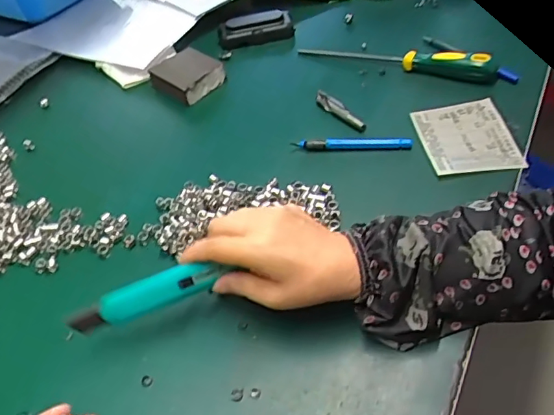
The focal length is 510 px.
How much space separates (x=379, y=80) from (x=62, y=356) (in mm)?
470

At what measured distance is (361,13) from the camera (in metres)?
0.767

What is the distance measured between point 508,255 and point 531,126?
0.234 meters

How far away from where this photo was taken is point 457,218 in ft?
1.270

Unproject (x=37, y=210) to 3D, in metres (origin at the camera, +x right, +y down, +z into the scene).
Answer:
(-0.250, 0.003, 0.532)

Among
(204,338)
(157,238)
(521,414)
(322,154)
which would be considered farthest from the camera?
(521,414)

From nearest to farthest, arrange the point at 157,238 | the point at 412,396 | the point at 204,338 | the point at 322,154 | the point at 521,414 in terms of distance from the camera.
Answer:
1. the point at 412,396
2. the point at 204,338
3. the point at 157,238
4. the point at 322,154
5. the point at 521,414

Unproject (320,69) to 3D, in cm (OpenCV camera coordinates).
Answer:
(5.6, -17.7, 65.4)

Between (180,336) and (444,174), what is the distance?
11.52 inches

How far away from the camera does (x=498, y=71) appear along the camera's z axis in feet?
1.986

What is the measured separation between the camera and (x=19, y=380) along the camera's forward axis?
40.8 cm

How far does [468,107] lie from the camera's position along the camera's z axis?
0.577 metres

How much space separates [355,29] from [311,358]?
1.701ft

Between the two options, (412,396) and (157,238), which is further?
(157,238)

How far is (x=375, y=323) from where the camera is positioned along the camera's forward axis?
376mm

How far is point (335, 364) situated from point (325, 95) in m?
0.346

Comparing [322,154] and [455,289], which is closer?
[455,289]

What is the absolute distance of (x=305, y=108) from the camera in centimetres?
61.9

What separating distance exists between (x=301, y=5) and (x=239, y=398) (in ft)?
1.986

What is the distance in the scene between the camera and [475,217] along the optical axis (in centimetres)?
39.1

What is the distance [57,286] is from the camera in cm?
47.0

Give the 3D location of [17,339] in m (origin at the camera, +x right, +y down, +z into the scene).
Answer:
(-0.221, 0.112, 0.434)

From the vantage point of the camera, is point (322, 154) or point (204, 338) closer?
point (204, 338)
